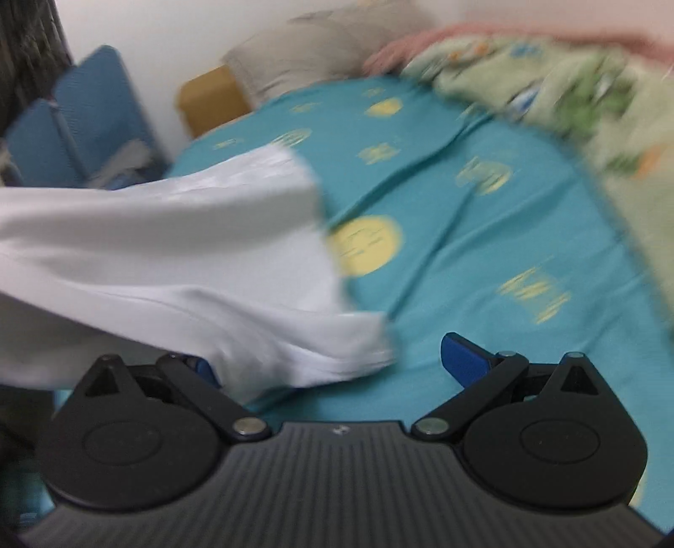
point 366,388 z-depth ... 7.2 in.
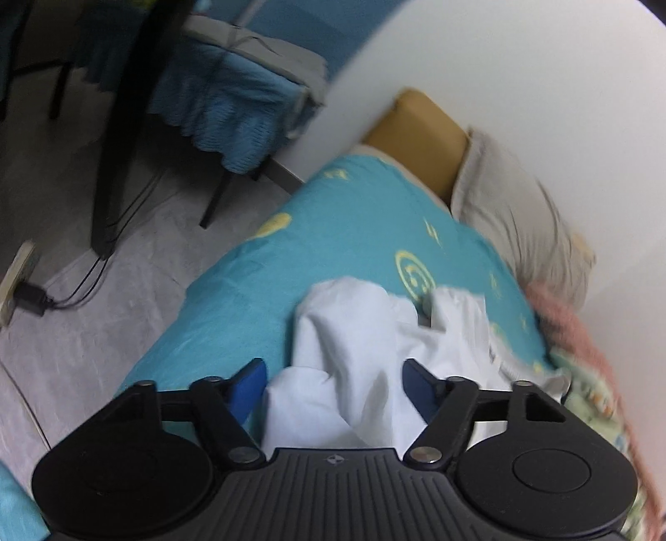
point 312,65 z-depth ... 26.7 in.
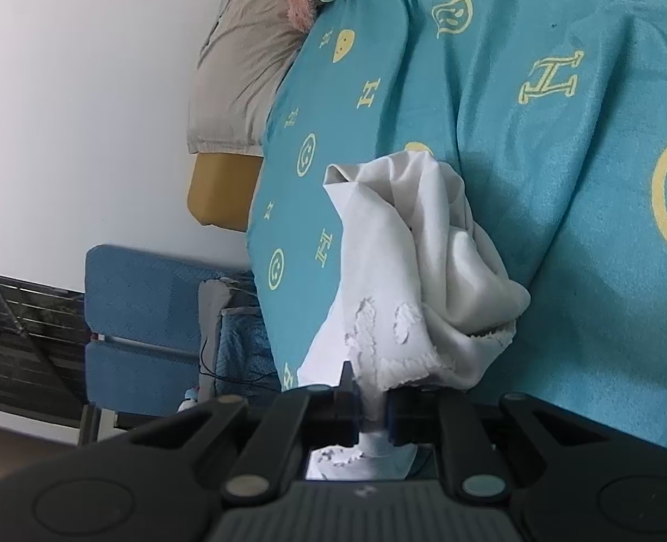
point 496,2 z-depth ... 10.6 in.
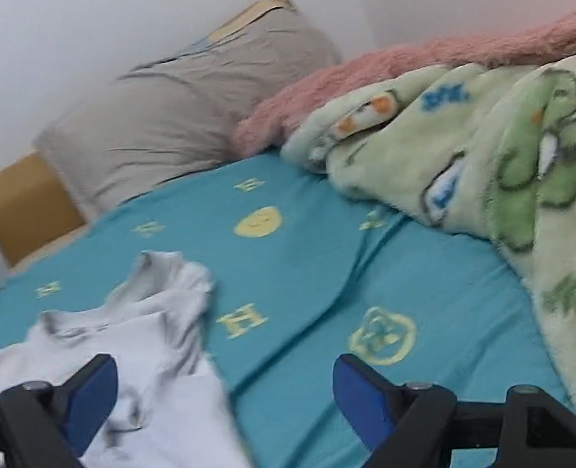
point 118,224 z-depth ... 33.7 in.
